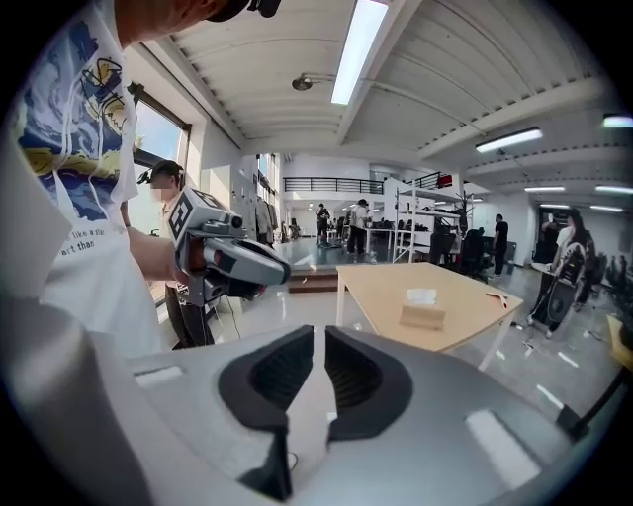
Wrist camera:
The spot at column 396, row 311 is at a depth of 0.60 meters.
Between the spot at column 377, row 125 and the spot at column 414, row 254, the one that comes first in depth is the spot at column 377, row 125.
The spot at column 414, row 254 lies at a distance from the spot at column 273, row 217 of about 3.36 meters.
The distance from the camera to the spot at column 273, row 217 is 3.54 meters.
From the viewpoint, the spot at column 391, row 152 is farther than the spot at column 300, row 314 by approximately 0.81 meters.
Seen from the camera, the spot at column 291, row 288 lies at a depth of 2.49 meters.
